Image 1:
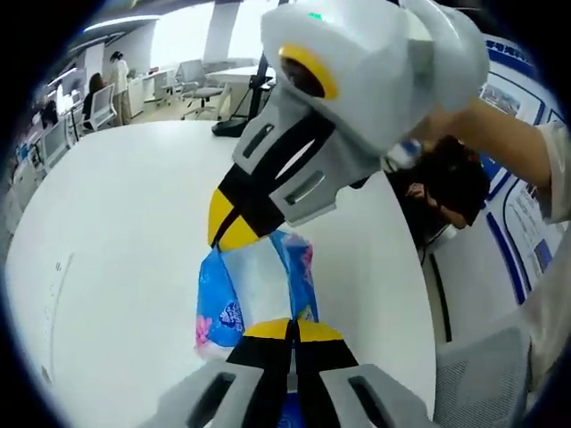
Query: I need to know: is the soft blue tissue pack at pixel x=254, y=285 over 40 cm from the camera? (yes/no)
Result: no
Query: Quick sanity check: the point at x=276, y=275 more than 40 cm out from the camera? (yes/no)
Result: no
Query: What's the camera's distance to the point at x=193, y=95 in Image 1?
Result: 159.0 cm
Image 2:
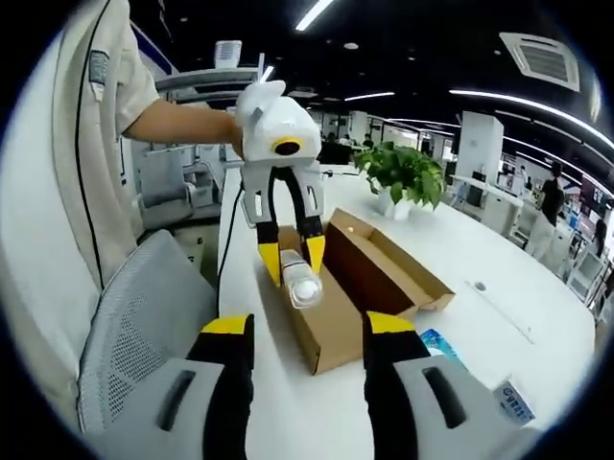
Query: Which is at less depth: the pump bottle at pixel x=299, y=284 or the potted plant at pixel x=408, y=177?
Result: the pump bottle
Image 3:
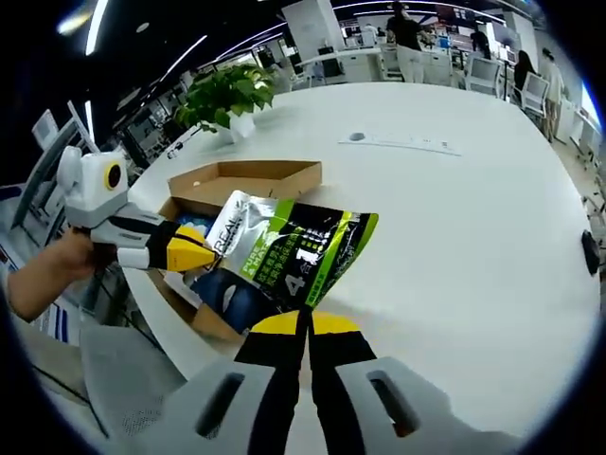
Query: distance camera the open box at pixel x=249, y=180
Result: 41.0 cm
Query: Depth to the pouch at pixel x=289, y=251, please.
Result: 15.4 cm
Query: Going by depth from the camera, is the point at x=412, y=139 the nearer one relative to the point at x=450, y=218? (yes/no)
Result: no
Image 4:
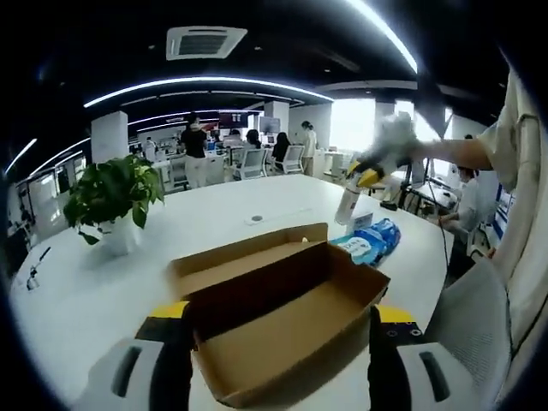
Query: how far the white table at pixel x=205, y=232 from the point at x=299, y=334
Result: 42.8 cm
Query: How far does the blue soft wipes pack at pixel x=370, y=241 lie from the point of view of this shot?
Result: 44.6 cm
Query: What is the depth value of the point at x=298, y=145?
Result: 311.9 cm
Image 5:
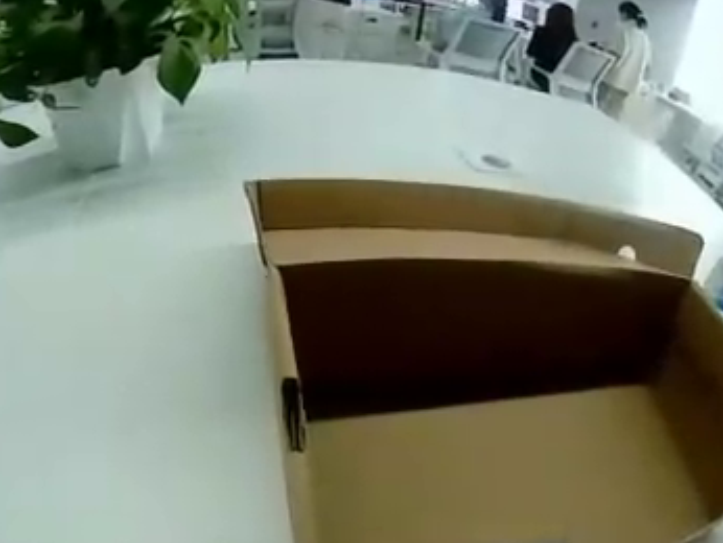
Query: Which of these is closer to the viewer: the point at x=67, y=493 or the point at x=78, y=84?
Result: the point at x=67, y=493
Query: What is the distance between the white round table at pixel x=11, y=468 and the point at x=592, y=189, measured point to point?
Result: 71.4 cm
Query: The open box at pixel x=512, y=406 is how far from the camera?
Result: 25.5 cm
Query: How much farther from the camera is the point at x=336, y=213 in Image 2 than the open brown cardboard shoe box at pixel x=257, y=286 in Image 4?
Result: 19.7 cm
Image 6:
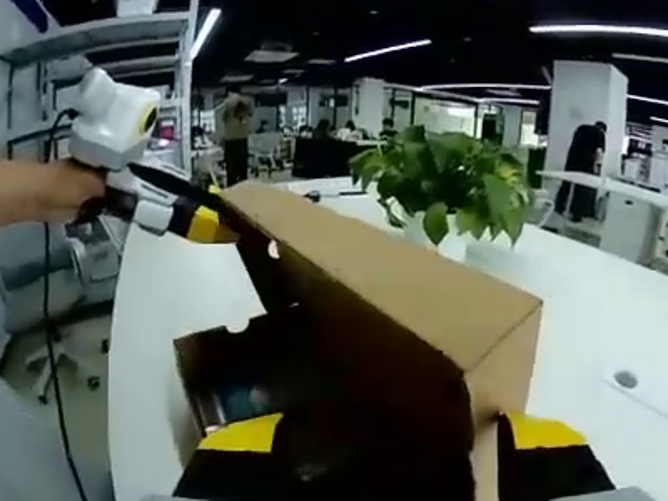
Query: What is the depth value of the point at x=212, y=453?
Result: 8.2 cm
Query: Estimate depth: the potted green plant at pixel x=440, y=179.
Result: 60.2 cm
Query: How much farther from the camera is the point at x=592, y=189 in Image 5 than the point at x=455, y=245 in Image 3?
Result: 36.6 cm
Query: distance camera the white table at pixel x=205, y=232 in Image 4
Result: 54.6 cm
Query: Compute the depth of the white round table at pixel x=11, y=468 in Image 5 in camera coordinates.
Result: 17.7 cm
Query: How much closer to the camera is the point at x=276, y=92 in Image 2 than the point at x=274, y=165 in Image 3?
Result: 22.3 cm
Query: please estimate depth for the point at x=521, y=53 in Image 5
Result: 286.9 cm
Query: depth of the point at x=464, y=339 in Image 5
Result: 24.1 cm
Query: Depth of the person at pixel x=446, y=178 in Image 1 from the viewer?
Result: 69.9 cm
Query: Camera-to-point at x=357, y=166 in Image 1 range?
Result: 9.2 cm
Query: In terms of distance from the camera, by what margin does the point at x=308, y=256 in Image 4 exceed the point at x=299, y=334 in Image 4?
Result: 8.1 cm
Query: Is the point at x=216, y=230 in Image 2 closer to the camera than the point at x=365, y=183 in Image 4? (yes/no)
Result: no
